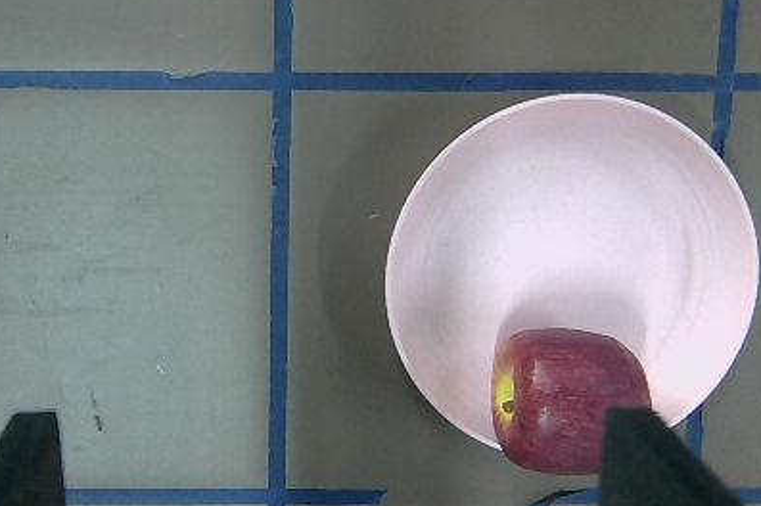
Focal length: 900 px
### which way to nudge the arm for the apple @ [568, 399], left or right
Easy: right.

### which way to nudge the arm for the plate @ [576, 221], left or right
Easy: right.

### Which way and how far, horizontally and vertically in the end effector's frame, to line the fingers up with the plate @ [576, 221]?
Aligning the claw with the plate @ [576, 221] in the gripper frame takes 151 millimetres to the right and 34 millimetres down.

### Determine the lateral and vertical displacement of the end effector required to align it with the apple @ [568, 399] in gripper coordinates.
It's 128 millimetres to the right and 104 millimetres down in the gripper's frame.

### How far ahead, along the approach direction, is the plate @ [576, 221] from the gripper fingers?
Roughly 337 millimetres ahead of the tips.

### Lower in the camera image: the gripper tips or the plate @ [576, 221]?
The gripper tips are lower in the camera image.

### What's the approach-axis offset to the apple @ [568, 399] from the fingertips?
I'd say 257 millimetres.

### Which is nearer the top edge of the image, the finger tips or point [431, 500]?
The finger tips are closer to the top edge than point [431, 500].

